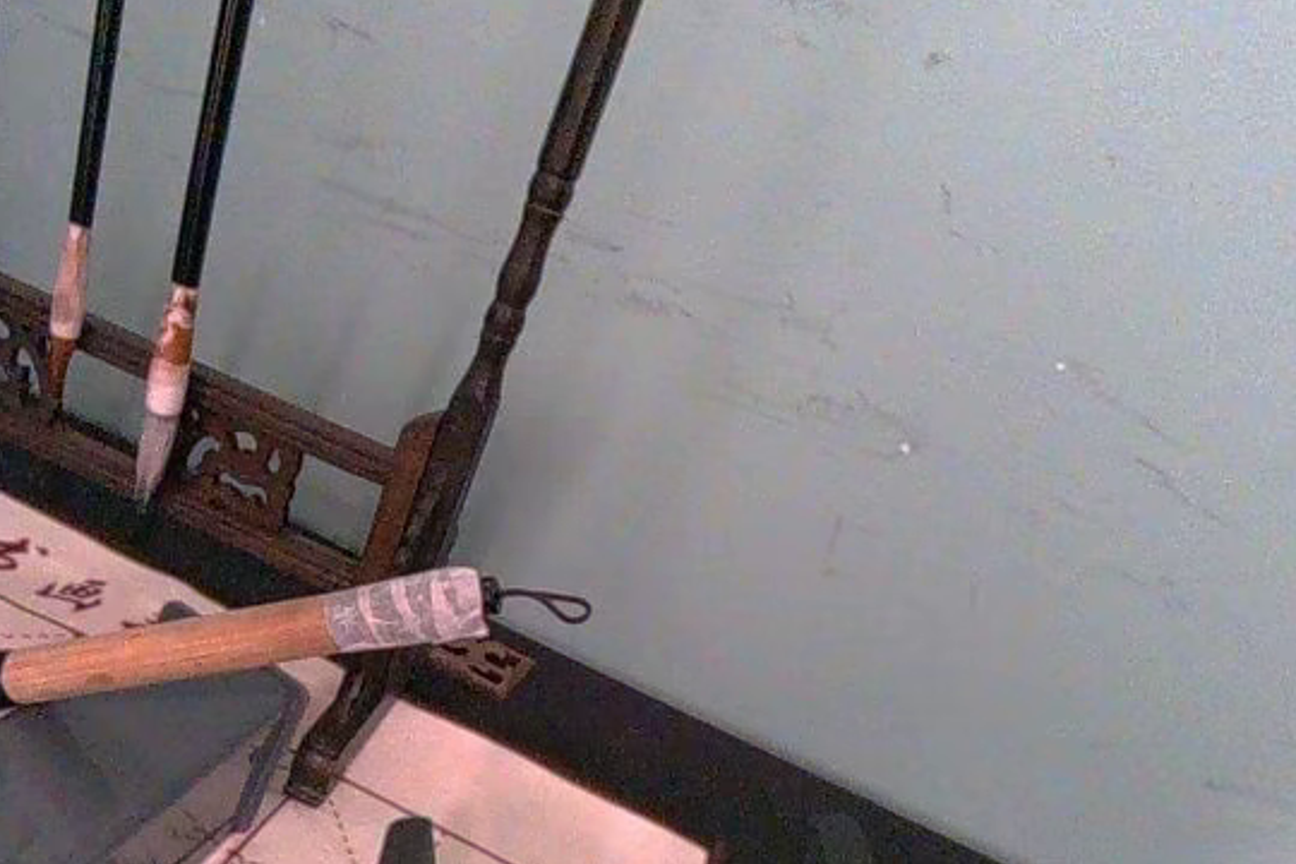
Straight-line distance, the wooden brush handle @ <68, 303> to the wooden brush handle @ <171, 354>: 1.6 inches.
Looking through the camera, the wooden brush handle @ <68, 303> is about 12.1 inches away.
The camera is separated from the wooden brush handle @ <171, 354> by 11.9 inches.
